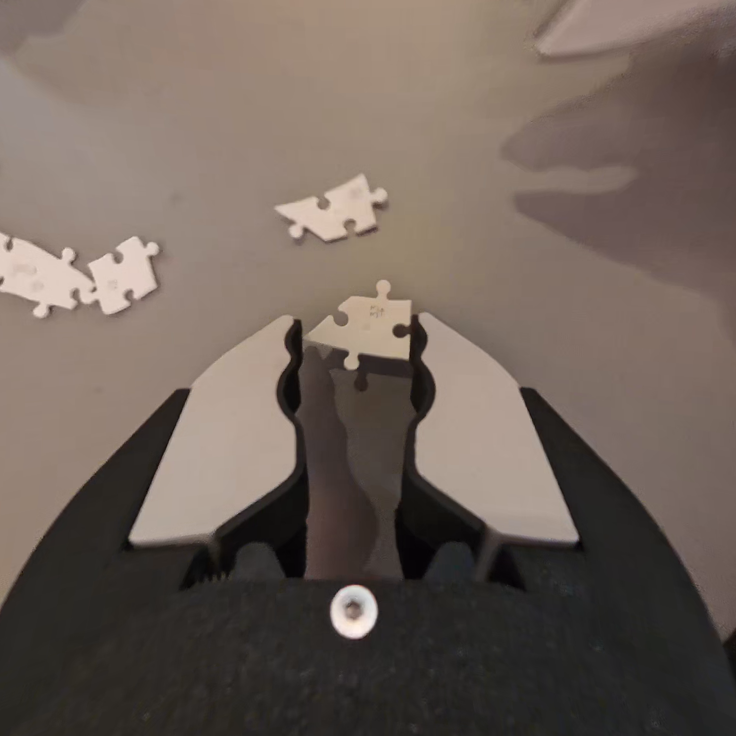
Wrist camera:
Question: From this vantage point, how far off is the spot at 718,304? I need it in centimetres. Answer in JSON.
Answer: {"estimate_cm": 15}

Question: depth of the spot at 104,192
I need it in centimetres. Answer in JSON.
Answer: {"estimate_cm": 17}

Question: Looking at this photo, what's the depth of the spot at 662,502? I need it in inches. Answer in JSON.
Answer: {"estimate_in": 6}

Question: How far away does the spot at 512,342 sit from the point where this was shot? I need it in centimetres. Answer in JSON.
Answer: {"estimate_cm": 15}

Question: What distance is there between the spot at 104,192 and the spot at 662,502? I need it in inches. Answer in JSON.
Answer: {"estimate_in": 11}

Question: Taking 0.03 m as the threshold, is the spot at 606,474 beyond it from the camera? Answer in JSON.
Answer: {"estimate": true}

